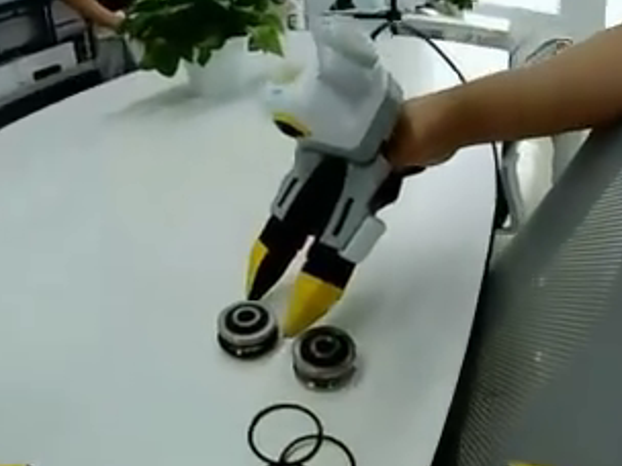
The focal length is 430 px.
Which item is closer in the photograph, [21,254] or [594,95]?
[594,95]

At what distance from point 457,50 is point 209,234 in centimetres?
150.3

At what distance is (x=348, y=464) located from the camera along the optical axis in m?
0.220

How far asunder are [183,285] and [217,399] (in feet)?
0.423

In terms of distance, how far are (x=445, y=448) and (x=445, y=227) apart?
23.6cm

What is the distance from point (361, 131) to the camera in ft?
0.848

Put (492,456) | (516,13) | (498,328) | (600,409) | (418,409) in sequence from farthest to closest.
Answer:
(516,13) → (498,328) → (418,409) → (492,456) → (600,409)

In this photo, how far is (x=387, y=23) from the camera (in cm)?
199.2

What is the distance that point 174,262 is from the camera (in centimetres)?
38.7

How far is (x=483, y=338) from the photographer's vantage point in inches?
12.59

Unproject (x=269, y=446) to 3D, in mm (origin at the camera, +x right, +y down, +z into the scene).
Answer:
(-24, 125, 230)

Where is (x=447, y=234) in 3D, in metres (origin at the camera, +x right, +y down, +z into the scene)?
(0.136, -0.001, 0.420)

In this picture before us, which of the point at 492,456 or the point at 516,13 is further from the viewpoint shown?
the point at 516,13

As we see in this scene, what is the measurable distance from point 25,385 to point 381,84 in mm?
330

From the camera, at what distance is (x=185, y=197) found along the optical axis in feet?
1.637

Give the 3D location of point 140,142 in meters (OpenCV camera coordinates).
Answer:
(-0.286, -0.159, 0.684)

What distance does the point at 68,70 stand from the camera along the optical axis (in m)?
2.107

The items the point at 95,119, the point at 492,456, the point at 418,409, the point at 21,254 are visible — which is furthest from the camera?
the point at 95,119

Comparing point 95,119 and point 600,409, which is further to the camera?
point 95,119

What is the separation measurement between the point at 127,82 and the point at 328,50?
3.825 feet

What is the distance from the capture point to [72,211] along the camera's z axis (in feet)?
1.593

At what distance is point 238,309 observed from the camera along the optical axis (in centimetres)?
30.2

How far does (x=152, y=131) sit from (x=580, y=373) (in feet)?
2.399
